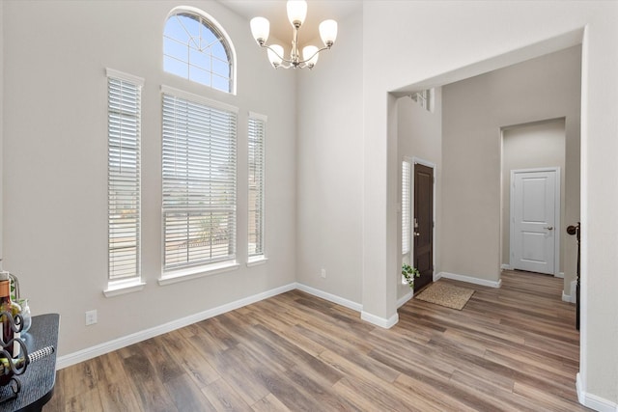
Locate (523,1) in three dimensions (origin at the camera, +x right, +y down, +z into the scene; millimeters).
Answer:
(1637, -1560, 2064)

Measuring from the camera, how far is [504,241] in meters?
5.70

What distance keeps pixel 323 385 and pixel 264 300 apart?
6.09ft

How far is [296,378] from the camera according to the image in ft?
7.14

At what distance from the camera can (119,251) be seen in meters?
2.60

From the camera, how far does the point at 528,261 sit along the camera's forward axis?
5.40m

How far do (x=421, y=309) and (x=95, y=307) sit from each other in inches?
142

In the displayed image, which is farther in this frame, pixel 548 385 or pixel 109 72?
pixel 109 72

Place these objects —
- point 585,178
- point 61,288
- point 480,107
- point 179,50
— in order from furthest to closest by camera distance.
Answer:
point 480,107
point 179,50
point 61,288
point 585,178

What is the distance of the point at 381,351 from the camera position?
255 cm

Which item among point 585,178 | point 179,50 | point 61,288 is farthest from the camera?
point 179,50

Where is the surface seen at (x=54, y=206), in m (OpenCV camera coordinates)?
(-2.11, 0.00, 2.24)

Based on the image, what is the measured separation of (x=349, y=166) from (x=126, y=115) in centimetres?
251

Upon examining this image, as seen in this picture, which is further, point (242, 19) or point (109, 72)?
point (242, 19)

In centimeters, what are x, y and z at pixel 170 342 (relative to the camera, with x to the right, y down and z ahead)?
(-139, 137, 272)

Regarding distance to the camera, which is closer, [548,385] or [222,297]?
[548,385]

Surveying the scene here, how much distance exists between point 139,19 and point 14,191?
1923 millimetres

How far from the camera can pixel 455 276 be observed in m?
4.87

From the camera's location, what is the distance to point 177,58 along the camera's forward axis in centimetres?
304

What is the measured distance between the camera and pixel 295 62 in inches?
90.1

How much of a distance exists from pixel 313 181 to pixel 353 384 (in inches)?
102

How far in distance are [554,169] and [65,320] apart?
7.42 meters

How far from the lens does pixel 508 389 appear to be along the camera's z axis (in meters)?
2.05
